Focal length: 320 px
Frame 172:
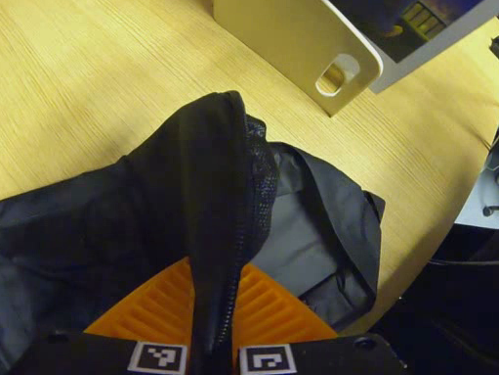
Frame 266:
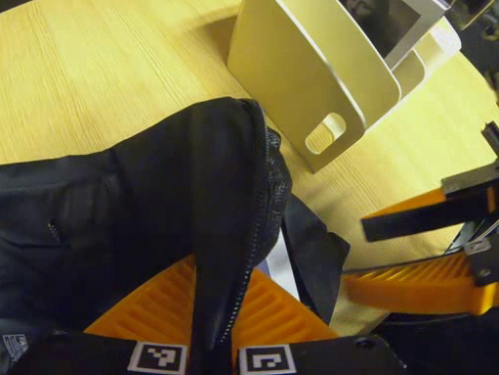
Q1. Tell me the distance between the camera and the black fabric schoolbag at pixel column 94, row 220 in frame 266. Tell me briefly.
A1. Close to 10.9 inches.

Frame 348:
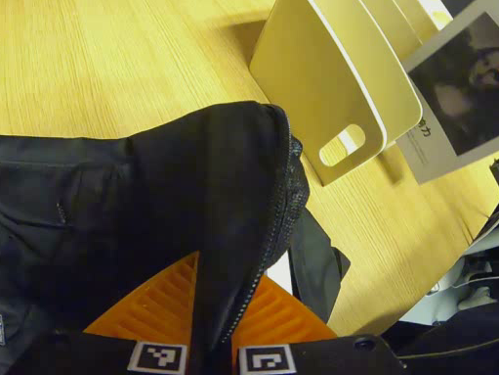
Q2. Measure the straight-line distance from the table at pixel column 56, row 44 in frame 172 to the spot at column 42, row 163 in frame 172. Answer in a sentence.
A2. My estimate is 7.7 inches.

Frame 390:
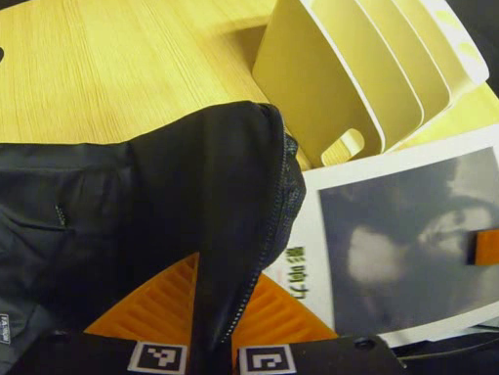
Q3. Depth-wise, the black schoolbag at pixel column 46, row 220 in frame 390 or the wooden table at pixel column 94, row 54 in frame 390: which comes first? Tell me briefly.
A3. The black schoolbag, it seems.

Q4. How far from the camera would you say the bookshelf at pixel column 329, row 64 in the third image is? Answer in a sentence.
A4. The depth is 11.9 inches.

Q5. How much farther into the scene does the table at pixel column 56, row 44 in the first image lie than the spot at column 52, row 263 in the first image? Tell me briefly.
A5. 2.6 inches farther.

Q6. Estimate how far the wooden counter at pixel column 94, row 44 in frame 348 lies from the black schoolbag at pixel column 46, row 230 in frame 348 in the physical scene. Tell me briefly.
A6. Around 12.3 inches, point to point.

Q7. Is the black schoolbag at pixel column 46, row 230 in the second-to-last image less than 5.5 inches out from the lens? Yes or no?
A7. no

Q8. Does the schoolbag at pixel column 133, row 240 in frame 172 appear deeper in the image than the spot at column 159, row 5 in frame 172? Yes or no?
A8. no

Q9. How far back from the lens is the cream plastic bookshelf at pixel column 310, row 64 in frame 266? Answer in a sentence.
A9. That's 11.9 inches.

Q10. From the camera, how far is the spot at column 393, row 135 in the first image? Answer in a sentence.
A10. Its depth is about 16.1 inches.

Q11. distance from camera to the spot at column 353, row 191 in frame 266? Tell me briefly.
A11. Estimated at 17.4 inches.

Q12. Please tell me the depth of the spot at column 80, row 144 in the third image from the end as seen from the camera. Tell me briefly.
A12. Estimated at 13.9 inches.

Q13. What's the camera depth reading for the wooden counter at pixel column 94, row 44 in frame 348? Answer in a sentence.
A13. The wooden counter at pixel column 94, row 44 in frame 348 sits about 14.7 inches away.

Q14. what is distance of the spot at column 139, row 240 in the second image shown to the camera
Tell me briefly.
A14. About 11.2 inches from the camera.

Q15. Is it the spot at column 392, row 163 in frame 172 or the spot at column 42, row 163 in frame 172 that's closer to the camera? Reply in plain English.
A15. The spot at column 42, row 163 in frame 172, by the look of it.

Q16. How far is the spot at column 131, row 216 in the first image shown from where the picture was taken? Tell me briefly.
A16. About 11.5 inches.

